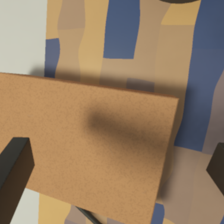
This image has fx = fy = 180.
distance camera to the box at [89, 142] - 6.2 in
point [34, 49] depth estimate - 8.1 in
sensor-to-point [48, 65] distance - 8.0 in
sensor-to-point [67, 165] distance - 6.5 in
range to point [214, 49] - 6.6 in
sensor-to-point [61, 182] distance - 6.7 in
